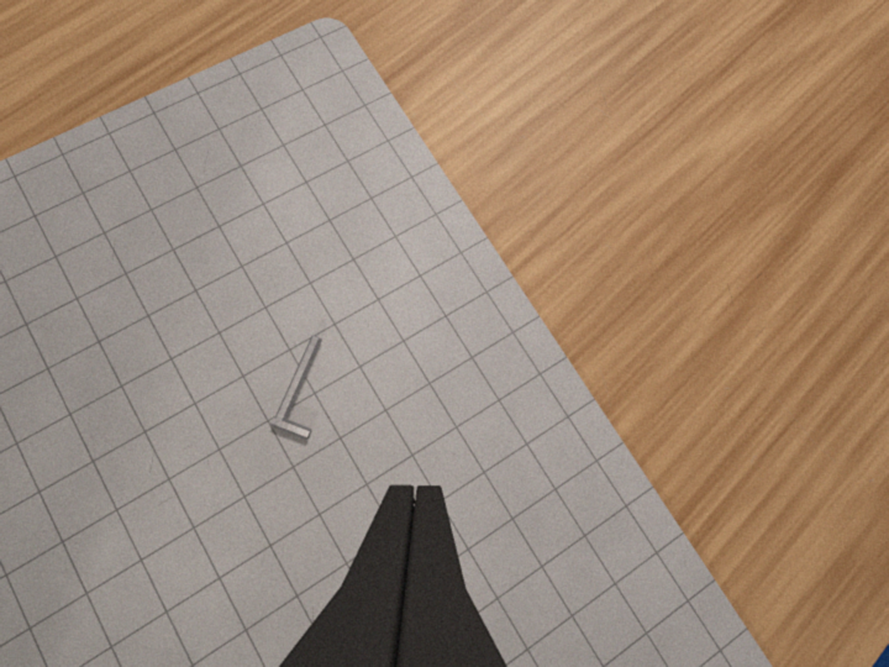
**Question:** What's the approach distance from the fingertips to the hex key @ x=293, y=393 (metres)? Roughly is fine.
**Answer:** roughly 0.06 metres

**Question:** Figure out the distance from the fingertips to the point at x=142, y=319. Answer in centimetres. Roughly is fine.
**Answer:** roughly 14 centimetres

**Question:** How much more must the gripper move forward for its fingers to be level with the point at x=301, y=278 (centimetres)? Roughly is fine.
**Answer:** roughly 10 centimetres

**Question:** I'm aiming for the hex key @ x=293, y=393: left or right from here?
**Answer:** left

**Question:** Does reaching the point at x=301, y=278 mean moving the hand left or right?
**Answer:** left

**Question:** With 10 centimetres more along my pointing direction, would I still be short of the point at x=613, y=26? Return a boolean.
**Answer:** true

